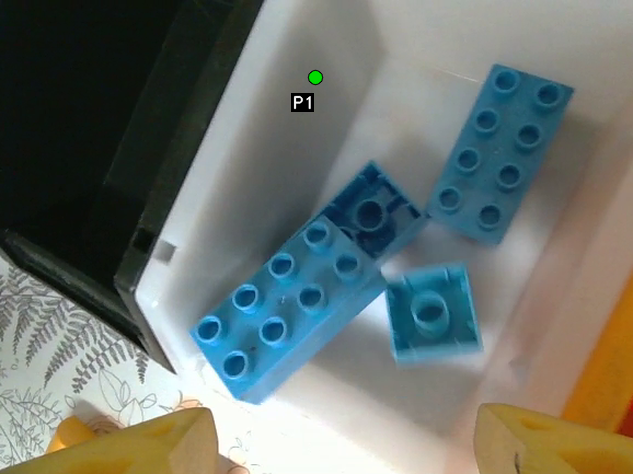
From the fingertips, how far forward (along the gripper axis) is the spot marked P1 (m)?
0.104
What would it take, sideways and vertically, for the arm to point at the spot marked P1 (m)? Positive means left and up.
0.010, 0.067
